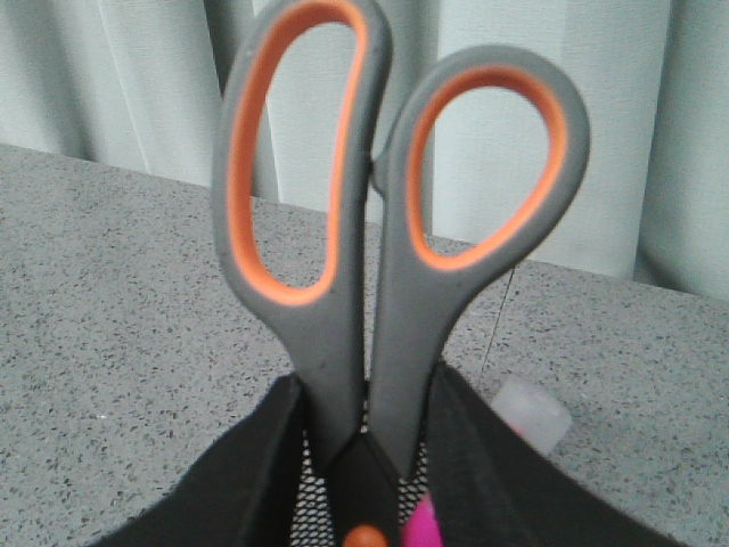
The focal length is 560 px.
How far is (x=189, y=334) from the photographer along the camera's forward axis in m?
0.297

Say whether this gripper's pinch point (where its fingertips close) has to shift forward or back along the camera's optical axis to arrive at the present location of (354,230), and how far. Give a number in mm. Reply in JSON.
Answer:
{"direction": "back", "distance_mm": 19}

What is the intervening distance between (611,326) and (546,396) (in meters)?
0.070

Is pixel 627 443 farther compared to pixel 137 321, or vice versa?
pixel 137 321

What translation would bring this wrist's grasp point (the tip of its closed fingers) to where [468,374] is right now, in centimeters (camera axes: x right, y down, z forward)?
(4.9, 2.4, 16.0)

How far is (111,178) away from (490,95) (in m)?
0.296

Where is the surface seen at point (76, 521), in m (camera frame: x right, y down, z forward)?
(-0.110, 0.098, 0.213)

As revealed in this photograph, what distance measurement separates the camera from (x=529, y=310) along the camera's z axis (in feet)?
1.044

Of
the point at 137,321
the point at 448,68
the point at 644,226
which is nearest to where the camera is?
the point at 448,68

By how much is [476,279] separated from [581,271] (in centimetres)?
27.5

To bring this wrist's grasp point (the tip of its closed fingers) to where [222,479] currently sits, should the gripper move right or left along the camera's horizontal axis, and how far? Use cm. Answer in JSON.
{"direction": "left", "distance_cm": 2.0}

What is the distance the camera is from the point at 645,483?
0.230 metres

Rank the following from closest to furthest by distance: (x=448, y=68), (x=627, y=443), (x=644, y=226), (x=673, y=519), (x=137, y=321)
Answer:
(x=448, y=68)
(x=673, y=519)
(x=627, y=443)
(x=137, y=321)
(x=644, y=226)

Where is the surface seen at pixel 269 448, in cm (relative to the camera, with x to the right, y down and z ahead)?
(-1.5, 2.8, 8.3)

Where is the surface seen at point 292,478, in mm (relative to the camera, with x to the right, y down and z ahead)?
(-12, 35, 90)

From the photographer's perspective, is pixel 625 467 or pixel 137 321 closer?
pixel 625 467

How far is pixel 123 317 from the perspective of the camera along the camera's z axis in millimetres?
307

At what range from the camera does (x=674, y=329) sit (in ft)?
1.009

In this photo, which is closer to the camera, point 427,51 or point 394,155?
point 394,155

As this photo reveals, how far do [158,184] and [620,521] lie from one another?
0.424 metres

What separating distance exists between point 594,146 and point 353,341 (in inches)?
10.27

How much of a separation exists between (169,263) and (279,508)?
0.292 metres

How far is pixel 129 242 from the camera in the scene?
0.366m

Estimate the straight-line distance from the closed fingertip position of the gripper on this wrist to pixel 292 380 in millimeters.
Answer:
21

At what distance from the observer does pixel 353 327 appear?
10.1cm

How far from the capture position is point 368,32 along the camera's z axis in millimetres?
96

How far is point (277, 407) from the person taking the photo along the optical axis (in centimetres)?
9.6
